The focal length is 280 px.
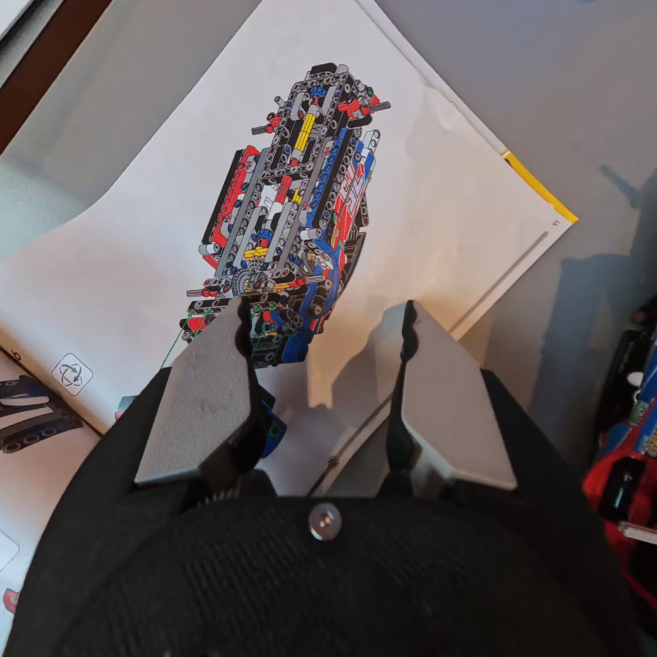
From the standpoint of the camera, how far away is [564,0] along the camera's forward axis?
0.146 meters

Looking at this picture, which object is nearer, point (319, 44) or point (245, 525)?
point (245, 525)

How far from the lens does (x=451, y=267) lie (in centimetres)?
15.0

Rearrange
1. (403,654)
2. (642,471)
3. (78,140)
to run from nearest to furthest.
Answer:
(403,654), (642,471), (78,140)

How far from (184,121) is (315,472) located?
0.654 ft

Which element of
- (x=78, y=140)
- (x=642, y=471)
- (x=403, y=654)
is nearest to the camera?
(x=403, y=654)

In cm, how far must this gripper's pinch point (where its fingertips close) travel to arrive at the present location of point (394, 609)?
12.6

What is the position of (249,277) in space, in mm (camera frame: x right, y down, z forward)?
(-42, -27, 146)

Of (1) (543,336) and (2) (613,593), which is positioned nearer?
(2) (613,593)

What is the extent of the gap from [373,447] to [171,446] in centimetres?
11.5

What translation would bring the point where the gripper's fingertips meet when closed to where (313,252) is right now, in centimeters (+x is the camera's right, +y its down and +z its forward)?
(-0.8, -2.6, -0.4)

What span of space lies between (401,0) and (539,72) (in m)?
0.083

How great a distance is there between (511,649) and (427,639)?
0.011 meters

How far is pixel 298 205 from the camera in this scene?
0.483 ft

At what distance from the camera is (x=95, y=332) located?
0.130m

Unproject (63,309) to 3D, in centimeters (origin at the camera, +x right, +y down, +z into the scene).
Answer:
(-12.4, -0.9, 12.9)

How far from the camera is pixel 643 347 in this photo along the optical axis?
14.4 cm

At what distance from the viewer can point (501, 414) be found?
0.243ft

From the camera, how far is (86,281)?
131 millimetres

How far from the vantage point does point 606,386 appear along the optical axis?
151 millimetres

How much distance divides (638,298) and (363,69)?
0.630 feet

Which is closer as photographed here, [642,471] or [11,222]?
[642,471]

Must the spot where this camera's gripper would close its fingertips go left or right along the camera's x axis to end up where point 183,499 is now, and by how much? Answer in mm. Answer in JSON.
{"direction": "left", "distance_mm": 29}

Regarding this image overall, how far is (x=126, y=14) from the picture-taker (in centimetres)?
14.6

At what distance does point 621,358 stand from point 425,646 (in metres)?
0.183

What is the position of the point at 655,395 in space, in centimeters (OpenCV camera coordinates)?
(13.4, 2.8, 11.3)

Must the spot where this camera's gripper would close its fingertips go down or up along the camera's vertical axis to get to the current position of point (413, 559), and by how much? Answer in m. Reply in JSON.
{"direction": "down", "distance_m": 0.053}
